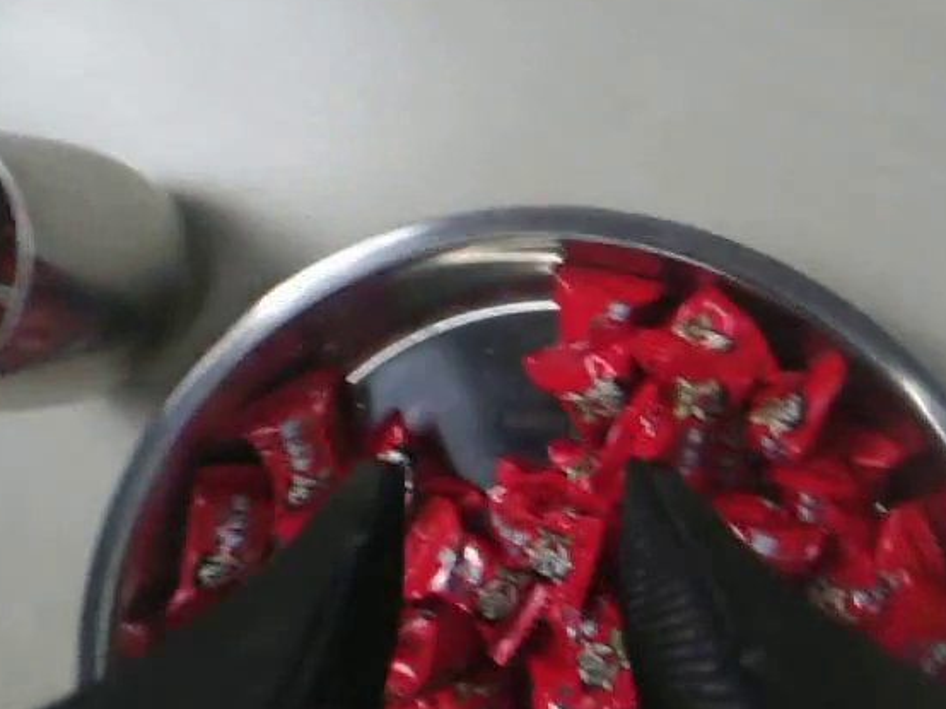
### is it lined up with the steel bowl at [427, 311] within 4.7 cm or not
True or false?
true

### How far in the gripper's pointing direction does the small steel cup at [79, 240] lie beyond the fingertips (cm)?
8.5 cm

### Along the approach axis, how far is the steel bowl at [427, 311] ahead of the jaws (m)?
0.114 m

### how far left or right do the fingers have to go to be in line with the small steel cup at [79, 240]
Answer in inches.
left 3.9 in

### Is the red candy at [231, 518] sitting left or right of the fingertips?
left

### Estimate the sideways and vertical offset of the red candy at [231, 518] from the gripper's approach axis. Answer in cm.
left 7.6 cm, down 6.5 cm

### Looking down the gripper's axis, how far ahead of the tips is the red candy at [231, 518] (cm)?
9.3 cm

